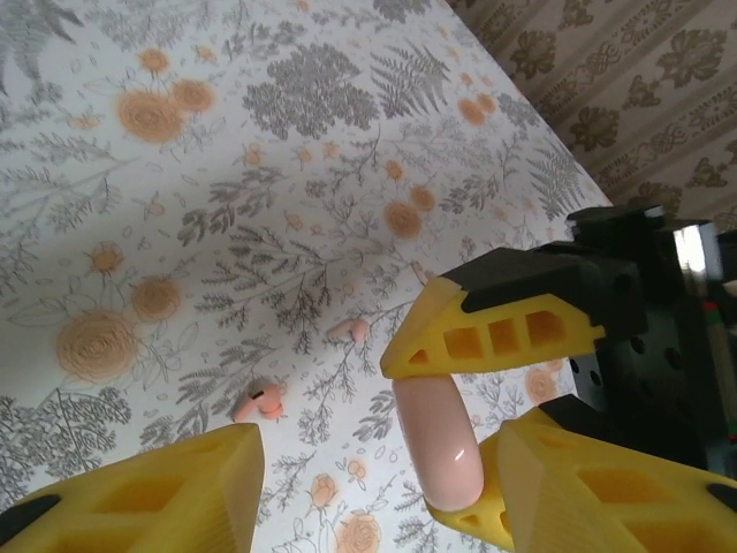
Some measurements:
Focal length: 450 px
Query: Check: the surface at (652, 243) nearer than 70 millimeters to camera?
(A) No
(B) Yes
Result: A
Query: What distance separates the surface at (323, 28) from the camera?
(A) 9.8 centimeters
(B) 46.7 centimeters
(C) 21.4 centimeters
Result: B
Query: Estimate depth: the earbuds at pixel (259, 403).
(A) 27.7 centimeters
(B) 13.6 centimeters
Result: A
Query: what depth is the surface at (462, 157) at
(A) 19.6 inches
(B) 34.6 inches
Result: A
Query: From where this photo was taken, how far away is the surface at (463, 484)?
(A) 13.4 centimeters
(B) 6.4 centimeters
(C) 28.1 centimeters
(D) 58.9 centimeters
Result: A
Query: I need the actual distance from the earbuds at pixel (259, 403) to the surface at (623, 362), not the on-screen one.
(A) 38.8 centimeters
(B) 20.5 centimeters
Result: B
